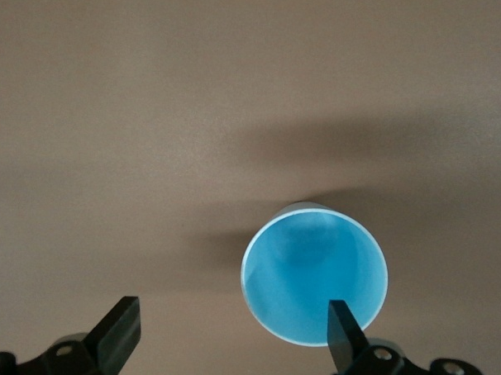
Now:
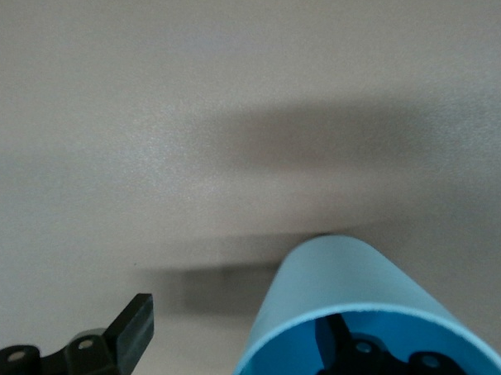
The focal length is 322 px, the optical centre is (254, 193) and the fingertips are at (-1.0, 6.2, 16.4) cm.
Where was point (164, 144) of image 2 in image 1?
[204, 145]
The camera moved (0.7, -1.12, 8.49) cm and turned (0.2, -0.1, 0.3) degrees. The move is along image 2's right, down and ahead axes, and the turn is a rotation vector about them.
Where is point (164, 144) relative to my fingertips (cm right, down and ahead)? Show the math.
Same point in image 1: (204, 145)
Lens distortion: small
Corrected for the turn = (204, 145) rotated by (-0.2, 0.1, -0.3) degrees = (204, 146)
Shift in x = 204 − 164 = 40 px
Pixels from centre = 204 − 254 = -50 px
Depth = (focal length × move right − pixels from centre × move ahead) ÷ shift = (322 × 0.7 − (-50) × 8.49) ÷ 40 = (225.4 − (-424.5)) ÷ 40 = 649.9 ÷ 40 = 16.2 cm
Right of the camera = (x − centre x) × depth ÷ focal length = (164 − 254) × 16.2 ÷ 322 = -4.5 cm
Down from the camera = (y − centre y) × depth ÷ focal length = (144 − 193) × 16.2 ÷ 322 = -2.5 cm
From the fingertips = (right, down, depth) − fingertips = (-4.5, -2.5, 16.2) − (-1.0, 6.2, 16.4) = (-3.5, -8.7, -0.2) cm
If I closed now, would that point be between the fingertips? no
